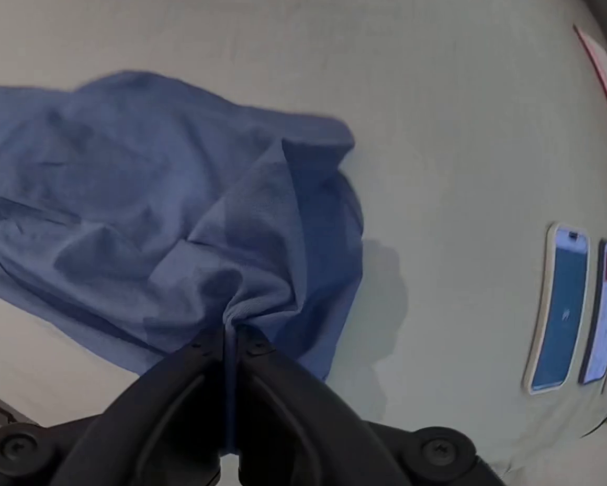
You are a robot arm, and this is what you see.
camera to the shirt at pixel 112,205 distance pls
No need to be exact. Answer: ~166 mm
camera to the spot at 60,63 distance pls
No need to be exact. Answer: ~164 mm
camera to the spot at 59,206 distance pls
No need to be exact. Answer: ~159 mm
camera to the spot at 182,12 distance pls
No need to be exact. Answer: ~187 mm
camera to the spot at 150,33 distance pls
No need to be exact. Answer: ~181 mm
